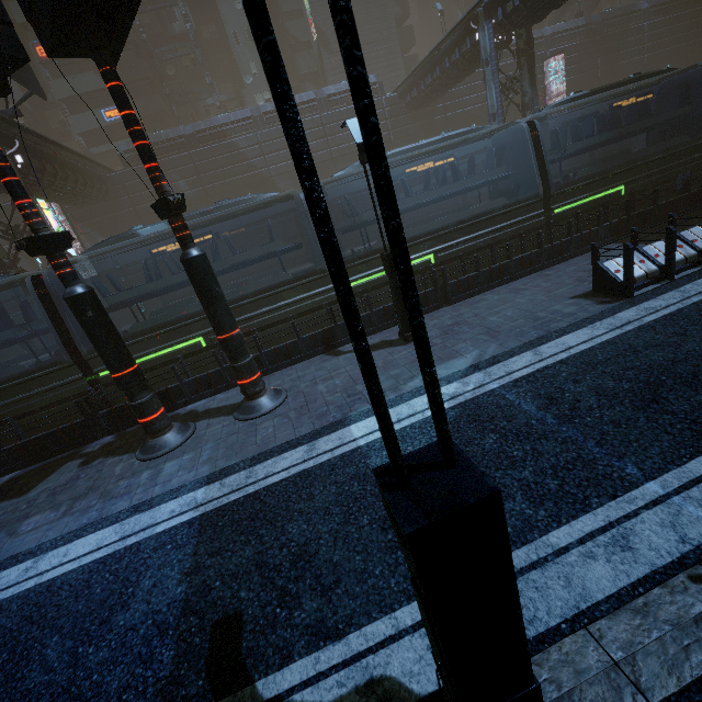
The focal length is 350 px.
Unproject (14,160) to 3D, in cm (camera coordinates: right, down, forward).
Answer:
(-1751, -991, 1828)

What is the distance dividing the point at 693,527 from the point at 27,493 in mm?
12208

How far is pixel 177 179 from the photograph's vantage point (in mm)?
30141

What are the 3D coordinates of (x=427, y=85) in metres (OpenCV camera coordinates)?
(6.14, -21.42, 28.27)

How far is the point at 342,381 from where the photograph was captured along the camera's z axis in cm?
880

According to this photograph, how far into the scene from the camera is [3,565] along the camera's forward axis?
614 centimetres

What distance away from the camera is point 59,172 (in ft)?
69.5

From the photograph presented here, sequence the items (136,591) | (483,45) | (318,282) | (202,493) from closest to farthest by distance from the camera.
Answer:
(136,591) → (202,493) → (318,282) → (483,45)

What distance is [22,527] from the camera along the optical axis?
708 cm

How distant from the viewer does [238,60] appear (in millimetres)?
38906

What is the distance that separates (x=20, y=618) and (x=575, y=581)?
23.6 ft

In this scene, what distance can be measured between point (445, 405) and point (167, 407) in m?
8.03

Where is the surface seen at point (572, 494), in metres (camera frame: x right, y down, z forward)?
(2.64, 1.71, 4.20)

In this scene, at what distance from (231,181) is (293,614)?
34.2m

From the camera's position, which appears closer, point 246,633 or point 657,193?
point 246,633

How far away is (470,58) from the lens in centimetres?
2355

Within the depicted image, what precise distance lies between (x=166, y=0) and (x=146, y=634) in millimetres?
53165

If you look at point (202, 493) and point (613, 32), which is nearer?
point (202, 493)

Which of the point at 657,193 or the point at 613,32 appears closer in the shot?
the point at 657,193

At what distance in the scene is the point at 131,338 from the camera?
37.6 feet

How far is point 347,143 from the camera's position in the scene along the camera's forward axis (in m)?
32.8

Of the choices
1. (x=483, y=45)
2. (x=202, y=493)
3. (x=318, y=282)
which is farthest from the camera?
(x=483, y=45)

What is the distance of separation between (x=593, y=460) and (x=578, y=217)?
11.5 metres
